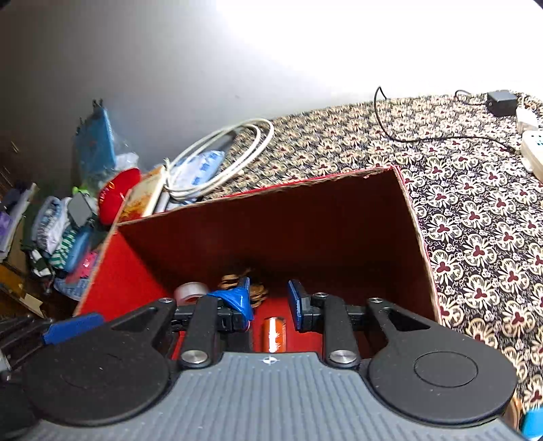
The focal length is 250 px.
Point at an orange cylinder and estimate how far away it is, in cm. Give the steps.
Pixel: (273, 334)
Opposite edges: (262, 334), (286, 334)
Span in pixels = 286 − 262 = 24 px
Physical span ≈ 2.2 cm
Depth = focal length × physical span ÷ span in pixels = 250 × 2.2 ÷ 24 = 22.9 cm
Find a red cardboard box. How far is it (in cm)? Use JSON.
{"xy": [339, 217], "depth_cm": 19.3}
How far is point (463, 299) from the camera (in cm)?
17.9
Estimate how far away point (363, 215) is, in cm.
18.6
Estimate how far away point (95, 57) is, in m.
0.451
